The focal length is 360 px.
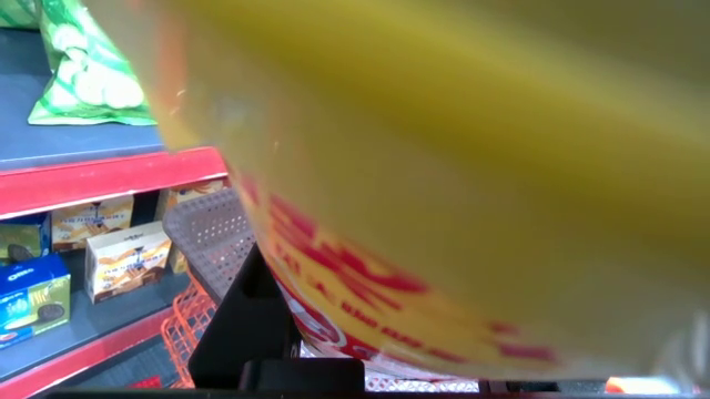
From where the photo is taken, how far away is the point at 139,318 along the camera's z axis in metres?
0.64

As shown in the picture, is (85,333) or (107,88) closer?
(107,88)

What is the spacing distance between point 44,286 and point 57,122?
28.8cm

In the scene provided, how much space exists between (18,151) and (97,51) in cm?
11.1

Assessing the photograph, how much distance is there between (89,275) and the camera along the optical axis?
58.2 centimetres

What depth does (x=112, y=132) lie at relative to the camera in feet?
1.22

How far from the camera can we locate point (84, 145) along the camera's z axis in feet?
1.13

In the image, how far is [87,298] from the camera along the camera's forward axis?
2.022 feet

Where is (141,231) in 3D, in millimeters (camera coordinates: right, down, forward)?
(-351, 52, 602)

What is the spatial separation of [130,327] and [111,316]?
0.04 m

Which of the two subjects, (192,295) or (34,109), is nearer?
(34,109)

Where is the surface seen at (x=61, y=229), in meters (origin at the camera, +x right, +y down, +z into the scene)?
(-0.483, 0.050, 0.599)

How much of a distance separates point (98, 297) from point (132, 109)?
40.2cm

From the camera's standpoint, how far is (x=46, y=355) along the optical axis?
547mm

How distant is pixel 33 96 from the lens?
1.151ft

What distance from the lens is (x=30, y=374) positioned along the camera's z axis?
531 millimetres
